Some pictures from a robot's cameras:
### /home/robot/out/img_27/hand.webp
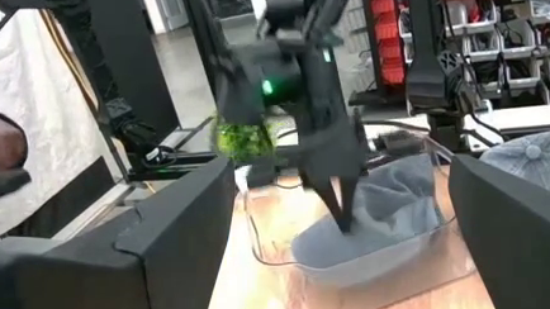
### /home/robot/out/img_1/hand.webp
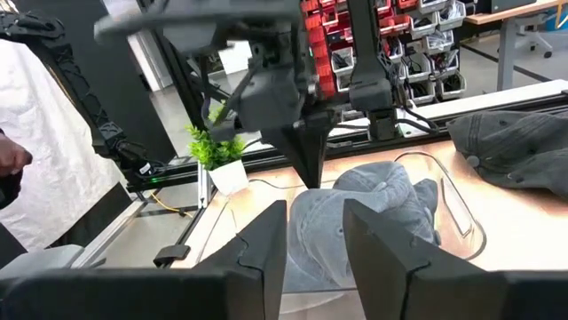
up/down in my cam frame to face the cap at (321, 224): Down.
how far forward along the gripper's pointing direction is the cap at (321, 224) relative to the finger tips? 9.6 cm.
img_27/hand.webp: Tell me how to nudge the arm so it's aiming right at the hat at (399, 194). 10.4 cm right, 21.2 cm down.
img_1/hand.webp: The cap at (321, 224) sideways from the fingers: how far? 1.7 cm right.
